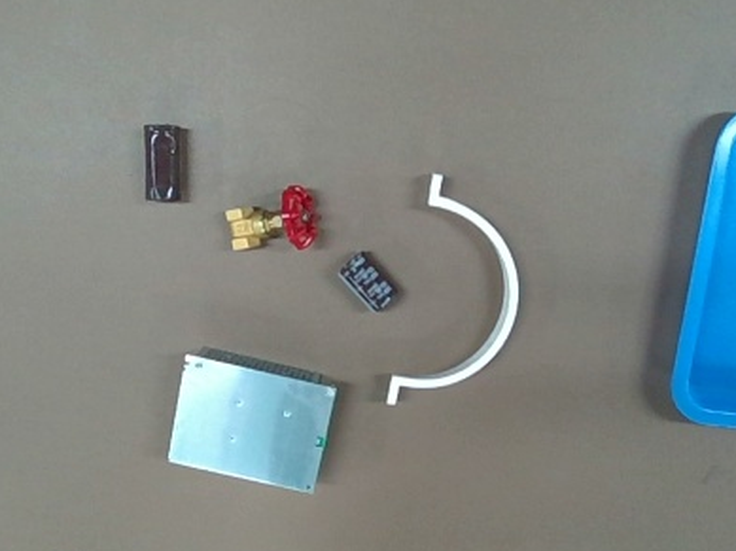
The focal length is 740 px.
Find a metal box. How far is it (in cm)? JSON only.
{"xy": [254, 417], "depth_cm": 62.6}
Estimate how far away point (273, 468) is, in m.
0.634
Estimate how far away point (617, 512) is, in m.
0.671
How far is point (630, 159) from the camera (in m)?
0.610
